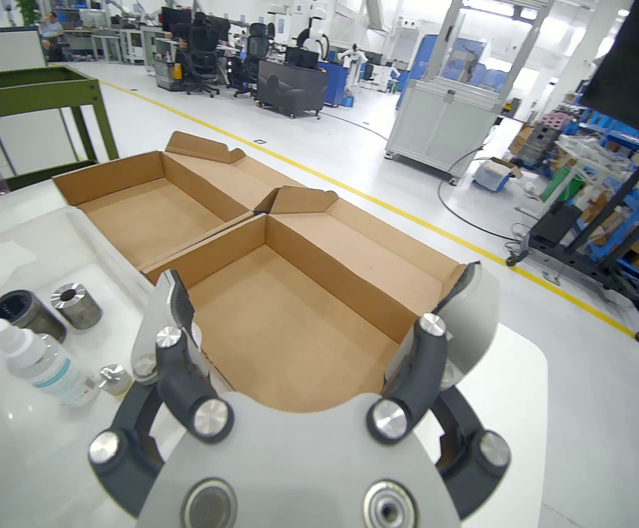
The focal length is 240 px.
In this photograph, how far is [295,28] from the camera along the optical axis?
10.683ft

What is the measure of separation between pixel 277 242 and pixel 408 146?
2927mm

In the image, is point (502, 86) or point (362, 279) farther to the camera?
point (502, 86)

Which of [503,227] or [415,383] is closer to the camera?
[415,383]

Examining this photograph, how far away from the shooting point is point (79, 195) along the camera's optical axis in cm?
45.4

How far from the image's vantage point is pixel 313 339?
347 mm

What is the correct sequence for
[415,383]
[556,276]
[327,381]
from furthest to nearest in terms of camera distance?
[556,276], [327,381], [415,383]

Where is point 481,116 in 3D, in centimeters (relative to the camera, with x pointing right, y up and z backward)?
(171.9, 139.6, -223.5)

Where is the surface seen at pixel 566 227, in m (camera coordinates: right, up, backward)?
(2.038, 0.234, -1.724)

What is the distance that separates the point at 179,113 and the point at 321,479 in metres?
3.70

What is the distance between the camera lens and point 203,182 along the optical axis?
0.48 metres

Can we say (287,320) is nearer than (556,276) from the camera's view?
Yes

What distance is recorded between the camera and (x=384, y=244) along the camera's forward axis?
0.54 m

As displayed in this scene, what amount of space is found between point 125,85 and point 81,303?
16.165 feet

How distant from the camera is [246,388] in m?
0.29

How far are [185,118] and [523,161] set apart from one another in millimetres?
5142

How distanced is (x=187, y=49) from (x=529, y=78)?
629.8 cm

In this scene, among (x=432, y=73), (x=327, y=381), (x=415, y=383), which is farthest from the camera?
(x=432, y=73)

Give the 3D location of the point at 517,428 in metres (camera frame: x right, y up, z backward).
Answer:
(0.289, -0.237, -0.300)

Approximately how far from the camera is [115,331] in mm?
311

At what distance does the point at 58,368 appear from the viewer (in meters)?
0.20

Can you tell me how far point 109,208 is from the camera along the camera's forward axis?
46.9cm

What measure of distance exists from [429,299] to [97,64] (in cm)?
742.9
